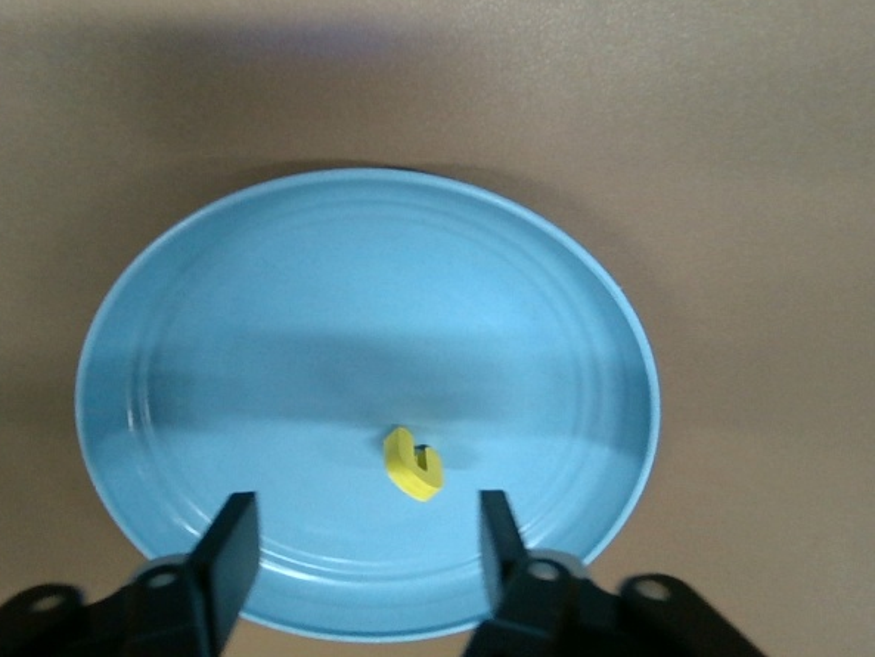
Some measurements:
In the camera picture, the vertical way to aim at the blue plate near (322, 310) is up.
Along where the gripper points, the separation between its tips and the blue plate near (322, 310) is 0.04m.
To bring the tool in line with the blue plate near (322, 310), nudge it left.
